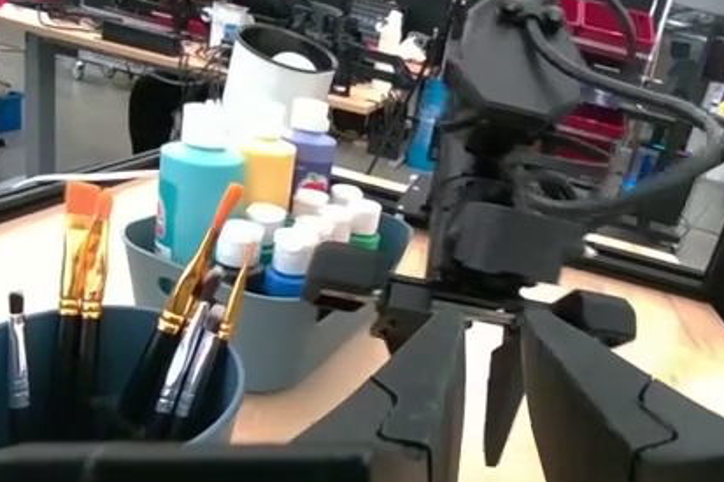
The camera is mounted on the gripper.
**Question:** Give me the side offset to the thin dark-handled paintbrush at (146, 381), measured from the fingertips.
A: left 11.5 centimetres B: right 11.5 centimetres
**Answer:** A

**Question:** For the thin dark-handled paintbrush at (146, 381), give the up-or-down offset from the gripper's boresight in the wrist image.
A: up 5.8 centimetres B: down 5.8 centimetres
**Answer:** B

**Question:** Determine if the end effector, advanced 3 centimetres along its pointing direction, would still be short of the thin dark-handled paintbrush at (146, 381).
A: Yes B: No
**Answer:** A

